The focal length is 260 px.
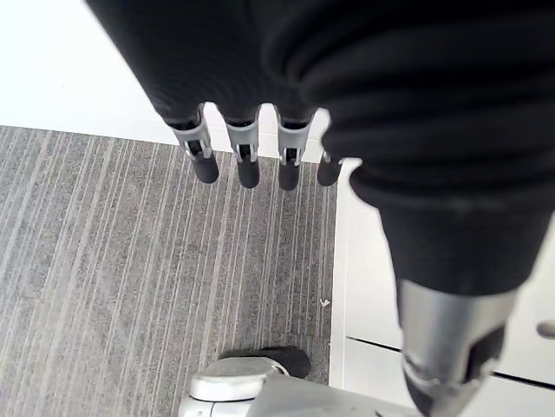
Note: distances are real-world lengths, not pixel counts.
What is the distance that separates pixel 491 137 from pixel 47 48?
64.1 cm

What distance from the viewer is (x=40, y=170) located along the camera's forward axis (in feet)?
2.100

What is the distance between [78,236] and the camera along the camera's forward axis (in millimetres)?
604

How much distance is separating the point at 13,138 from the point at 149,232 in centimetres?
43.9

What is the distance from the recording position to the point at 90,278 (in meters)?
0.580

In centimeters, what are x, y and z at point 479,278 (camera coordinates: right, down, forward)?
(5.3, 1.8, 7.2)

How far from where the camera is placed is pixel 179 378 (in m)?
0.541

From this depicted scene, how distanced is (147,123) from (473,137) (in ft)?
2.314

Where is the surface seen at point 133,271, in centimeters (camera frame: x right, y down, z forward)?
(-34.4, 12.9, 59.2)

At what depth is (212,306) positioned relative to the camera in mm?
585

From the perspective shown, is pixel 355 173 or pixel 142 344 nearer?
pixel 355 173

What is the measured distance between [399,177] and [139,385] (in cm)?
67.2

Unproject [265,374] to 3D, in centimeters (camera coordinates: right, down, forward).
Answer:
(-2.7, 20.7, 33.9)

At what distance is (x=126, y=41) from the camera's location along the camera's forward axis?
0.216 feet

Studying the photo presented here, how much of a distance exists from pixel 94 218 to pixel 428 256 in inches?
28.93

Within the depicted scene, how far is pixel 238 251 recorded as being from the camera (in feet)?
2.045

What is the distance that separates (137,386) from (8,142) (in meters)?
0.674

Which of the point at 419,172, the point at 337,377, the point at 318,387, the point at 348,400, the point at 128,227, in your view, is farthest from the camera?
the point at 128,227

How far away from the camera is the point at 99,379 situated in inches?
20.77

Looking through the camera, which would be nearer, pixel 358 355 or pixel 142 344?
pixel 358 355

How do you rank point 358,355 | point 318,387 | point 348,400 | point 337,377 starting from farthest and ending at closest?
point 337,377 → point 358,355 → point 318,387 → point 348,400

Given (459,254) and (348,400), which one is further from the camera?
(348,400)

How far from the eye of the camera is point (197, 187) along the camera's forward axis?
2.166 feet
